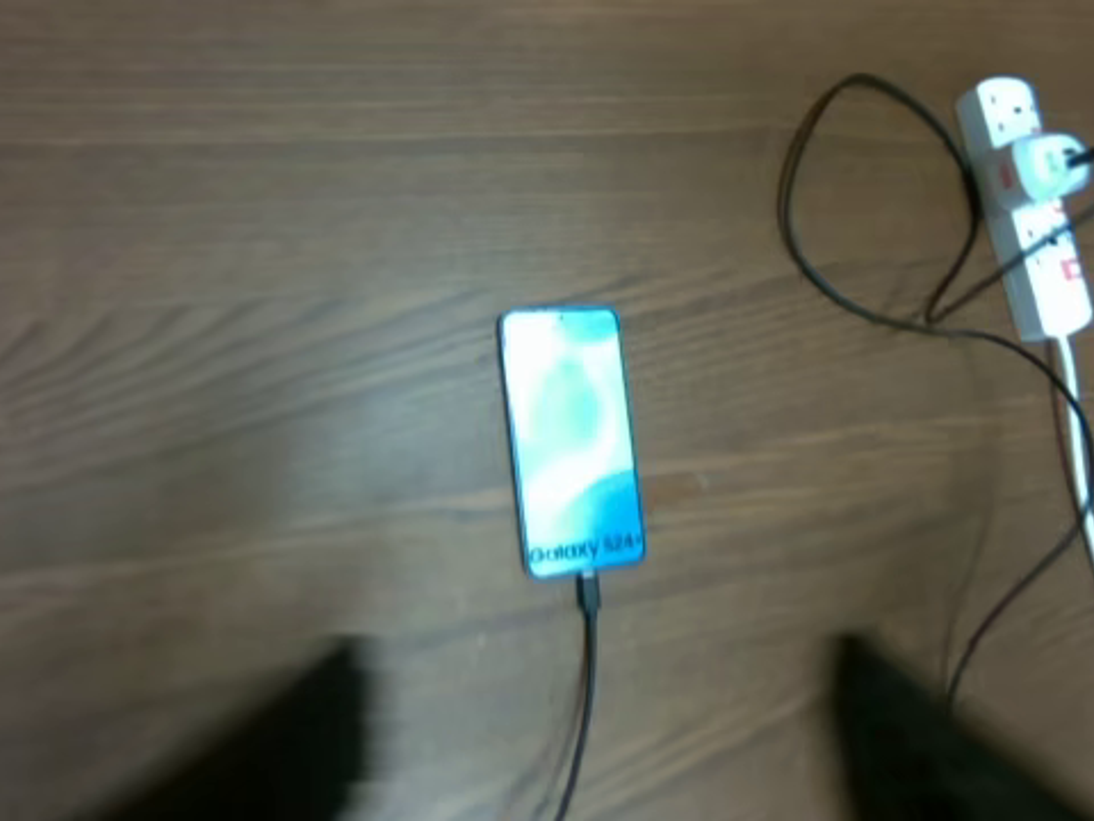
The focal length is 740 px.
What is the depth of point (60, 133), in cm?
37.6
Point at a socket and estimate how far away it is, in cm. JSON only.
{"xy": [1047, 288], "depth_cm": 56.7}
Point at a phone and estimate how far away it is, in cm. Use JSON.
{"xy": [575, 477], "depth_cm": 44.1}
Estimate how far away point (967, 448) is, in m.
0.556
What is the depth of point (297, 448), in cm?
39.9
